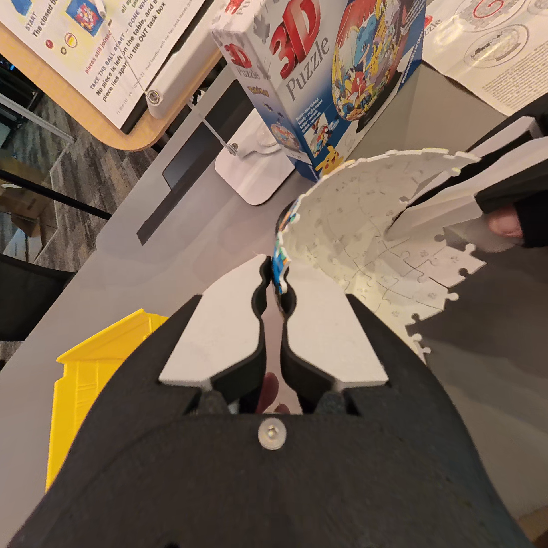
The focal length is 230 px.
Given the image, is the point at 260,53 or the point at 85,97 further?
the point at 85,97

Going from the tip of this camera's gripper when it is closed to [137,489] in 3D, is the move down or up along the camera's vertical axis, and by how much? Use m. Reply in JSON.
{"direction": "down", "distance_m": 0.049}

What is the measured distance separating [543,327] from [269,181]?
1.127 ft

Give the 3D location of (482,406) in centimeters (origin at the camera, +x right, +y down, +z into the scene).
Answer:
(17.7, 11.2, 19.5)

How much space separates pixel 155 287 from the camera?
445 mm

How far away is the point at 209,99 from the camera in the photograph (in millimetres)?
501

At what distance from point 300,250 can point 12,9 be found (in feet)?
1.15

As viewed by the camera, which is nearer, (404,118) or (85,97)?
(85,97)

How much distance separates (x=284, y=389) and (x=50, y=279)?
1.01 meters

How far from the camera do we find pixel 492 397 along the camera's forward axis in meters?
0.19

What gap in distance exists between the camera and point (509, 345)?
0.20m

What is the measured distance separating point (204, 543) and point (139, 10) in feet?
1.18

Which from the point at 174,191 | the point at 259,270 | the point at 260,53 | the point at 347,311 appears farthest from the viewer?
the point at 174,191

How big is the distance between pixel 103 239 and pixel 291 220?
2.128 ft

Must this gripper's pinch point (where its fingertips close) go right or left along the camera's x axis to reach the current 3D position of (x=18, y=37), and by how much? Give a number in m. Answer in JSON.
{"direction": "left", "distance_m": 0.246}

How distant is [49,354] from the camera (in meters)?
0.60

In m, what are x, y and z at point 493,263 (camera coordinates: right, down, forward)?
(0.203, -0.009, 0.213)

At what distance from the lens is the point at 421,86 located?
0.927 feet

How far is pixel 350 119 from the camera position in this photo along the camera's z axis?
0.878 ft

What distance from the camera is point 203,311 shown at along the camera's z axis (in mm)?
86

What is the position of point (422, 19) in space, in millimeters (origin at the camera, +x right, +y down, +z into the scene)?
(159, -273, 247)

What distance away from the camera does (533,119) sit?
136 millimetres

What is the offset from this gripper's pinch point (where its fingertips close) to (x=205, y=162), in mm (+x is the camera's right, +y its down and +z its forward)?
(-137, -213, 317)

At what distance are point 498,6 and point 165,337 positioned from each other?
1.541ft

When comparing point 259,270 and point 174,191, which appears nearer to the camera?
point 259,270

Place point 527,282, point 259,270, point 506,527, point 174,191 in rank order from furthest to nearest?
point 174,191
point 527,282
point 259,270
point 506,527

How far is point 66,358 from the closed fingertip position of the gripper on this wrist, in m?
0.41
